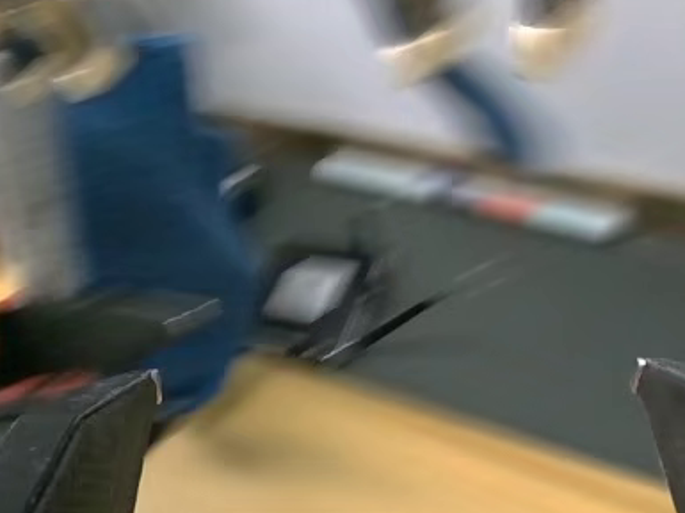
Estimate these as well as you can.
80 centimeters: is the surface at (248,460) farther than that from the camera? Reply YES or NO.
NO

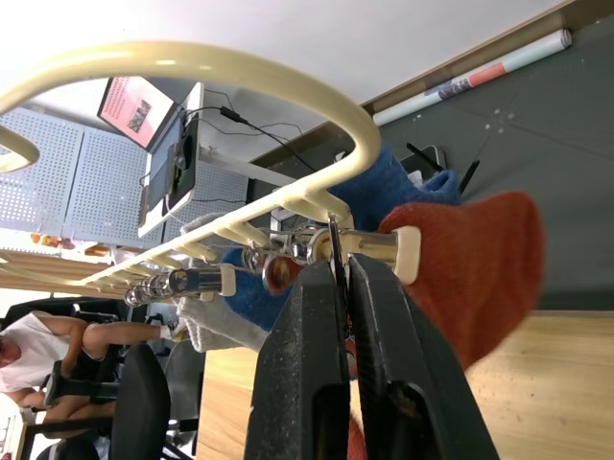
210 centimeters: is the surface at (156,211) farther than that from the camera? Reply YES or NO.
NO

